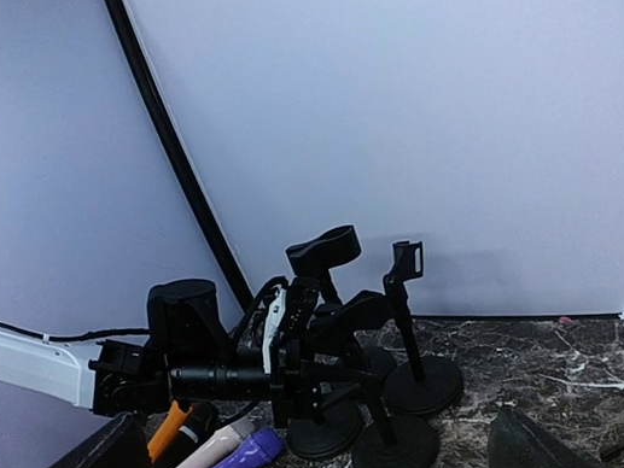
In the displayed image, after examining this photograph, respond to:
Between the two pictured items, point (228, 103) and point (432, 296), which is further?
point (228, 103)

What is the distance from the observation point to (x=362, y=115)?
0.619 metres

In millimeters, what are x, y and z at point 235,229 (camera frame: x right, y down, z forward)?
(-175, -10, 941)

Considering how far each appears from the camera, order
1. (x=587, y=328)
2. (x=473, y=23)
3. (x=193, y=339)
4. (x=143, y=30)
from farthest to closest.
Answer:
(x=143, y=30), (x=587, y=328), (x=473, y=23), (x=193, y=339)

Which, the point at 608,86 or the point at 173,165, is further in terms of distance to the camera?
the point at 173,165

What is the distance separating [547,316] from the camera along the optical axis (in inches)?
22.74

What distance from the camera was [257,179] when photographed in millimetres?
818

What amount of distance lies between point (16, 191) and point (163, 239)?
348 millimetres

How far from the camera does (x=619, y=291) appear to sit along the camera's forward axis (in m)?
0.492

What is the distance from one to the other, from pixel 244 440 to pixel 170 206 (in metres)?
0.566

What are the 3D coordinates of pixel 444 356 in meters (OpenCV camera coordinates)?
(0.201, 0.186, 0.589)

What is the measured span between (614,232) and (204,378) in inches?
21.46

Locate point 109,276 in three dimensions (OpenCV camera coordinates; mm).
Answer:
(-419, 89, 784)

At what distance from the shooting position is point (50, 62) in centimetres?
69.7

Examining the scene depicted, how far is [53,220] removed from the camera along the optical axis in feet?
2.304

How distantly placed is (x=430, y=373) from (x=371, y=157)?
0.341m

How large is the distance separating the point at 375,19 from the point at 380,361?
1.671 ft

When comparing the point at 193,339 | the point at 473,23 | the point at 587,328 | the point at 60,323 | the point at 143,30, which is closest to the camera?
the point at 193,339

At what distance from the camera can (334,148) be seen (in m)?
0.678

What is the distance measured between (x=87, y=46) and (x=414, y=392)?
929 mm

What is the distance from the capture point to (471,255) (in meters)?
0.620

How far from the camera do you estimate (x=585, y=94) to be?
16.33 inches

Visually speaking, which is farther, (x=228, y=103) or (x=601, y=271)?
(x=228, y=103)
